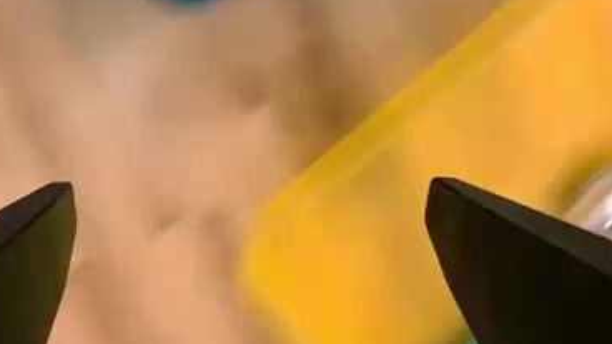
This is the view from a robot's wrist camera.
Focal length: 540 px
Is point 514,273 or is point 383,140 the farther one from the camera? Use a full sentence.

Comparing how far point 514,273 and point 383,140 are from the camera, the farther is point 383,140.

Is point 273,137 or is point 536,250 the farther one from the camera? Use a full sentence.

Comparing how far point 273,137 and point 536,250 are from the camera, the farther is point 273,137.

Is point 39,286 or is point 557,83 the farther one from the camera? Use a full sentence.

Comparing how far point 39,286 and point 557,83 are from the camera, the farther is point 557,83.

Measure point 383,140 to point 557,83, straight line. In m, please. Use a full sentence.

The segment joining point 383,140 and point 557,83 has a length of 0.102 m.

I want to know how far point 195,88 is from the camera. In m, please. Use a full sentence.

The z-distance from the camera to point 195,88 is 0.292 m.

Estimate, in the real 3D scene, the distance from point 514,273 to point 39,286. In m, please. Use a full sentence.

Measured point to point, point 514,273 and point 39,286 are 0.078 m apart.

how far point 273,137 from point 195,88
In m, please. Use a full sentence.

Between point 273,137 and point 195,88, the distance is 0.051 m.

